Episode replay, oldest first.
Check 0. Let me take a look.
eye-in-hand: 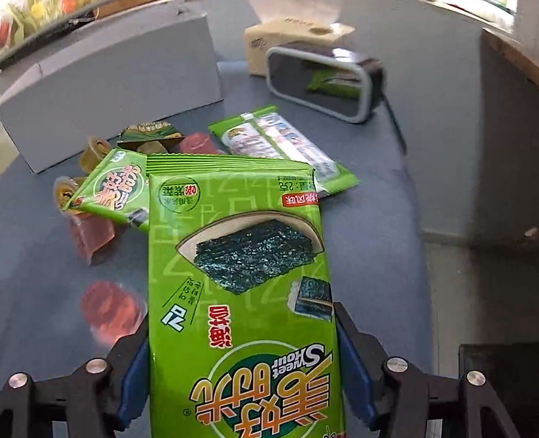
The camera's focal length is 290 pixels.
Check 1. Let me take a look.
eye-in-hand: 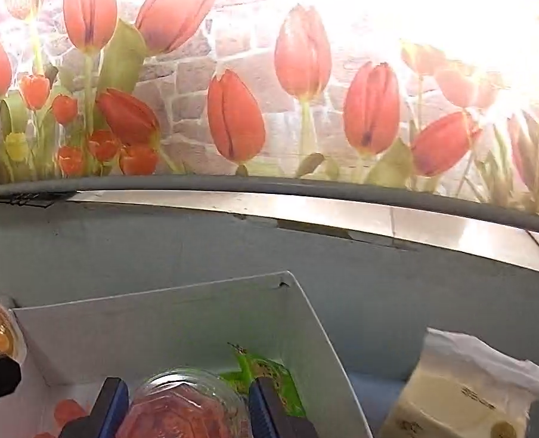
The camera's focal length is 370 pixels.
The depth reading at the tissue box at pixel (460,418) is 9.6 inches.
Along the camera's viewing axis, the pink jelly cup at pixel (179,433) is 3.6 inches out.
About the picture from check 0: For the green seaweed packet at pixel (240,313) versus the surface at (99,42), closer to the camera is the green seaweed packet at pixel (240,313).
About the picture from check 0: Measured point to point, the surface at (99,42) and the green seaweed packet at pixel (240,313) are 20.3 inches apart.
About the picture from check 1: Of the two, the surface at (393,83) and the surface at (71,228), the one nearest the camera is the surface at (393,83).
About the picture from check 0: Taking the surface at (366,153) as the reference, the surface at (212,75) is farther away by 2.3 inches.
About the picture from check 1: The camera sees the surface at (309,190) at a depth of 15.6 inches.
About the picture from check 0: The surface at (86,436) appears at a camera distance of 1.6 inches.
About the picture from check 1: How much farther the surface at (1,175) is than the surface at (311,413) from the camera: 6.7 inches.
